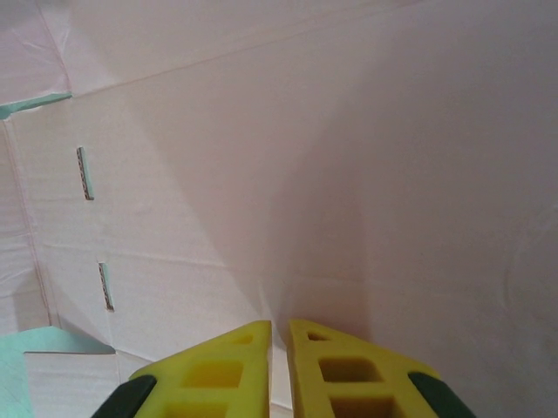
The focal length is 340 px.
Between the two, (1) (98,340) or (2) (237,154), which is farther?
(1) (98,340)

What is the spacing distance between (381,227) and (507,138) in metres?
0.03

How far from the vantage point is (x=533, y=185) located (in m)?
0.06

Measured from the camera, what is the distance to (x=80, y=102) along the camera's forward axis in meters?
0.13

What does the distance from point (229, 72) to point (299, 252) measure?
52mm

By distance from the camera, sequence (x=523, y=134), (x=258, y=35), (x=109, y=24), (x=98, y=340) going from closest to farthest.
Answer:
(x=523, y=134)
(x=258, y=35)
(x=109, y=24)
(x=98, y=340)

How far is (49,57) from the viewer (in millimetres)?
135

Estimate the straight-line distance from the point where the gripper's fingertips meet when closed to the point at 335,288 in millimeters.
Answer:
21

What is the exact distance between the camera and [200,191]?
106 mm

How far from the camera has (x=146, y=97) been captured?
11.2 cm

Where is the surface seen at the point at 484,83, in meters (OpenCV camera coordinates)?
(0.039, -0.024, 0.063)

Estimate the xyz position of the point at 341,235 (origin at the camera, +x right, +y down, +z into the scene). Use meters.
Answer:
(0.016, 0.006, 0.084)

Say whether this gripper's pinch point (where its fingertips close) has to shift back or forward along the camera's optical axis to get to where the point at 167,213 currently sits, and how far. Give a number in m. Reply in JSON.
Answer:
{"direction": "forward", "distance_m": 0.024}

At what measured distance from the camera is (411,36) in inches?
2.65

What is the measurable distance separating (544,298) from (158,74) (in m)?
0.11

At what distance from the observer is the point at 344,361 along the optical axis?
71 mm

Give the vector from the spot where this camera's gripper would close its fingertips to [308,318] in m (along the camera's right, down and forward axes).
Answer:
(0.008, -0.005, 0.001)

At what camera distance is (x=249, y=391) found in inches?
2.30

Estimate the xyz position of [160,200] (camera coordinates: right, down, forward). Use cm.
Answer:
(-3.9, -0.3, 11.8)

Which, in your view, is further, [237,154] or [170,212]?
[170,212]

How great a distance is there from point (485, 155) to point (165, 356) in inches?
4.99

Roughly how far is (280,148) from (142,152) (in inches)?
2.20

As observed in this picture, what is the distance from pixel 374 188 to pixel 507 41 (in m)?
0.04

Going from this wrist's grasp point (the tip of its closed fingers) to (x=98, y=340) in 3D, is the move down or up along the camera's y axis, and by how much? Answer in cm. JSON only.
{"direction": "down", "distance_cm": 2.6}

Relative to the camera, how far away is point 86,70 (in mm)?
126

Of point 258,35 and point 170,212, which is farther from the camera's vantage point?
point 170,212

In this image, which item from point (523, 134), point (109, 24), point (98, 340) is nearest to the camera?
point (523, 134)
